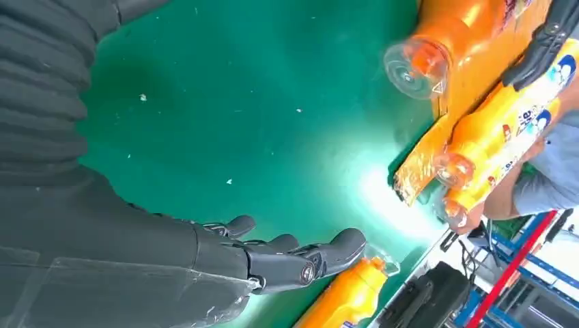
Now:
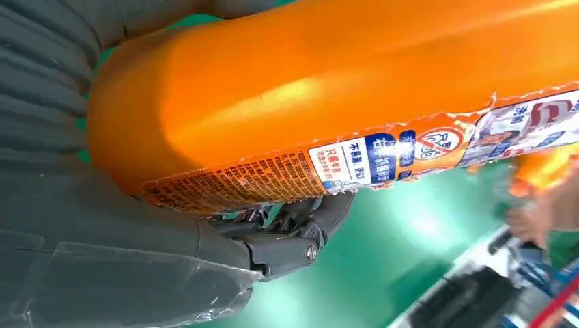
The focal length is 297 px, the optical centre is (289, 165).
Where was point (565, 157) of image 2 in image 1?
[485, 179]
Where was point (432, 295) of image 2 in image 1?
[396, 300]
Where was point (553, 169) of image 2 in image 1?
[477, 190]
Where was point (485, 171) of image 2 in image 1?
[423, 196]
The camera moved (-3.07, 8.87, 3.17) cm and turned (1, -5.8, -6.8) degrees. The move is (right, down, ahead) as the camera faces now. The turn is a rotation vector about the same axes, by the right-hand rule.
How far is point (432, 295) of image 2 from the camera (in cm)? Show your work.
Same point in image 1: (396, 300)
Lens distortion: small
Without the rotation = (396, 300) rotated by (-1, 5.8, 6.8) degrees = (414, 326)
Parallax in y = 326 - 295 = 31 px
Pixels from centre = 326 - 165 = 161 px
Depth = (focal length · move down - pixels from centre · move ahead) / parallax = (297 · 8.87 - 161 · 3.17) / 31 = (2634.39 - 510.37) / 31 = 2124.02 / 31 = 68.5 cm
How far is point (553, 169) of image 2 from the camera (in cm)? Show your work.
Same point in image 1: (477, 190)
Lens distortion: small
Without the rotation = (477, 190) rotated by (-1, 5.8, 6.8) degrees = (518, 223)
Parallax in y = 223 - 169 = 54 px
Pixels from centre = 223 - 165 = 58 px
Depth = (focal length · move down - pixels from centre · move ahead) / parallax = (297 · 8.87 - 58 · 3.17) / 54 = (2634.39 - 183.86) / 54 = 2450.53 / 54 = 45.4 cm
